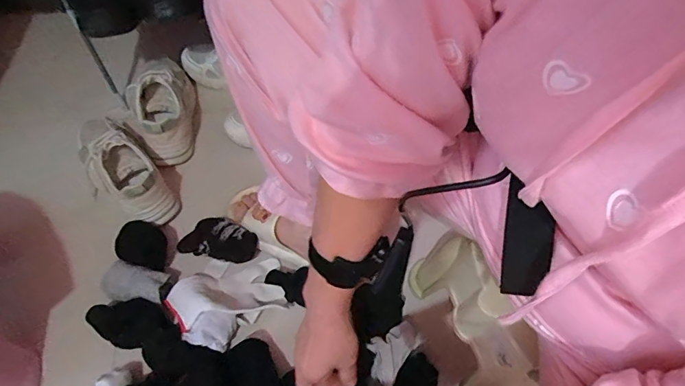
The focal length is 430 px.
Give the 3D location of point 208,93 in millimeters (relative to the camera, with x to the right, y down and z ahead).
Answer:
(-287, -213, 912)

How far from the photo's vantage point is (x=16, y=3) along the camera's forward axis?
1.147m

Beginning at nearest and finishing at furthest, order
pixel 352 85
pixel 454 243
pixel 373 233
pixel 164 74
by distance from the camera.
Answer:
pixel 352 85
pixel 373 233
pixel 454 243
pixel 164 74

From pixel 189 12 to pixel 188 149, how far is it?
24.2cm

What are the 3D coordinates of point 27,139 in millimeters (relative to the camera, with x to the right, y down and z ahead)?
(-652, -110, 882)

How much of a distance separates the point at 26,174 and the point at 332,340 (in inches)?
32.05

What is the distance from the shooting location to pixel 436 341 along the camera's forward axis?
0.644 meters

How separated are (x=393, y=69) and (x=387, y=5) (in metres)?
0.038

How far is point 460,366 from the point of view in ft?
2.027

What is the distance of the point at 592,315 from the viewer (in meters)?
0.293

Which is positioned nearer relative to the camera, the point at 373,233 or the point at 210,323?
the point at 373,233

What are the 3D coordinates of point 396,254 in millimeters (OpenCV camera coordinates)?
(54, 61, 424)

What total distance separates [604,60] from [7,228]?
0.804 m

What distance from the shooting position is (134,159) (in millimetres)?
739

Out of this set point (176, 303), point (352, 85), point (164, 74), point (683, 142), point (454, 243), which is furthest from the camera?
point (164, 74)

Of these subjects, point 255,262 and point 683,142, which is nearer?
point 683,142

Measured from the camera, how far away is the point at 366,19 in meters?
0.265

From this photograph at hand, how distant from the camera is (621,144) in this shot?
0.658 ft

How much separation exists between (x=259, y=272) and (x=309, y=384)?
0.763 feet

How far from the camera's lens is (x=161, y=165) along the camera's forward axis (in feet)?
2.585

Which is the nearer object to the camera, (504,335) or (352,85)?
(352,85)

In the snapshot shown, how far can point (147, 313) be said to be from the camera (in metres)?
0.628

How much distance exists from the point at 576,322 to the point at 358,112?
0.217 metres
